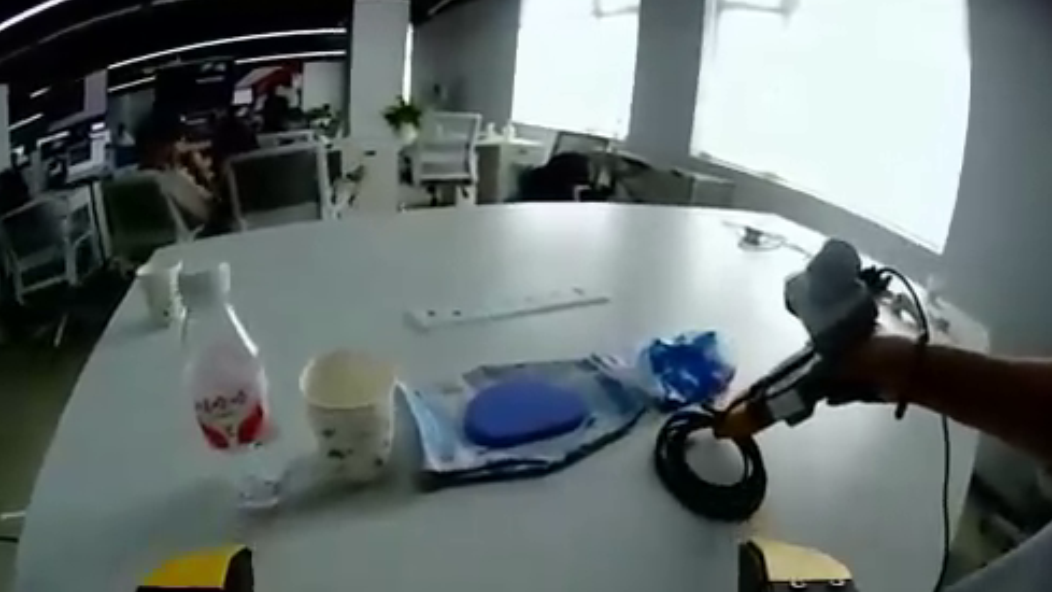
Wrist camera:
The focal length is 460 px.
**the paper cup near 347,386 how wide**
~2.2 inches.

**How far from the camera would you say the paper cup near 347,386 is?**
~12.9 inches.

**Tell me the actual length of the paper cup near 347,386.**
~3.7 inches.

